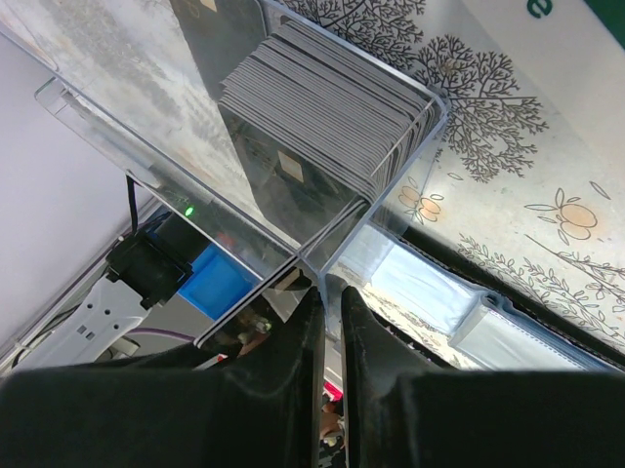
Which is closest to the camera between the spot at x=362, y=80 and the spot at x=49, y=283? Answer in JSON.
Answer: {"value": "spot at x=362, y=80"}
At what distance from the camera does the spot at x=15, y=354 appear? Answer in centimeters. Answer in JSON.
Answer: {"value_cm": 79.3}
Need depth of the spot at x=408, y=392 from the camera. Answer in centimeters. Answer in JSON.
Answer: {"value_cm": 3.3}
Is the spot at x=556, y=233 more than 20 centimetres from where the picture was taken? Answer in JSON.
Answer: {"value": false}
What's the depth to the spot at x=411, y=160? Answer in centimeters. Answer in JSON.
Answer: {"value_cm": 11.9}
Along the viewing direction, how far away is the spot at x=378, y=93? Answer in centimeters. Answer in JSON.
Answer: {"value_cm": 11.8}
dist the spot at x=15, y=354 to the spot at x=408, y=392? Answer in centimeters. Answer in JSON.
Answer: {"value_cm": 96.1}
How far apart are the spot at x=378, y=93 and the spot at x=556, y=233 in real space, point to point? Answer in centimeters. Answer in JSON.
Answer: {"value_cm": 7.3}
